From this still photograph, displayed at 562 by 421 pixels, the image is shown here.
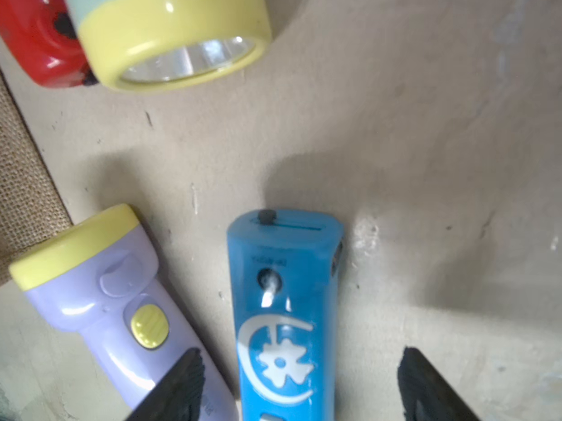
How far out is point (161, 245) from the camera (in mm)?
153

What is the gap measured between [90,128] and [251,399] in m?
0.125

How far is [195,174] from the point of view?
0.420ft

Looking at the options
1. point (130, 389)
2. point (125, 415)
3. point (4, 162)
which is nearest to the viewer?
point (130, 389)

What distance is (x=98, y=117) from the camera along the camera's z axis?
13.7 centimetres

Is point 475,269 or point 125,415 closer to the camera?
point 475,269

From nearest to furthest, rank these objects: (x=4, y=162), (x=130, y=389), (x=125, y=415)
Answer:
(x=130, y=389), (x=4, y=162), (x=125, y=415)

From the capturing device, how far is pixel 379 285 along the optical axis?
0.372 feet

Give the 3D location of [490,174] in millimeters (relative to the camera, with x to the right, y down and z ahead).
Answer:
(61, -10, 84)

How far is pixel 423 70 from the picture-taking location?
0.081 metres

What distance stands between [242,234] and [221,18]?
2.21 inches

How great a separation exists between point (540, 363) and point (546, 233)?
1.84 inches

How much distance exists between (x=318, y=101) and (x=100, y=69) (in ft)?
0.193

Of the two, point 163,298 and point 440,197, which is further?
point 163,298

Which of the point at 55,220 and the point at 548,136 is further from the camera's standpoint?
the point at 55,220

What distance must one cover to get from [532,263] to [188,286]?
0.463 feet

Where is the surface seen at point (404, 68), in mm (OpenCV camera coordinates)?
(35, -38, 83)

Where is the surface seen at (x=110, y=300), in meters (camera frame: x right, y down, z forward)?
(-0.065, 0.032, 0.124)

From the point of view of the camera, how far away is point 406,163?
9.3 cm

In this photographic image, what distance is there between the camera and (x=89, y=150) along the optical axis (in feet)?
0.482

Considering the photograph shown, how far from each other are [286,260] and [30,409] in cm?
36.6

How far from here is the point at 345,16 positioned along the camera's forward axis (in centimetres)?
8.4

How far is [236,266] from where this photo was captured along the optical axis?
0.099 meters
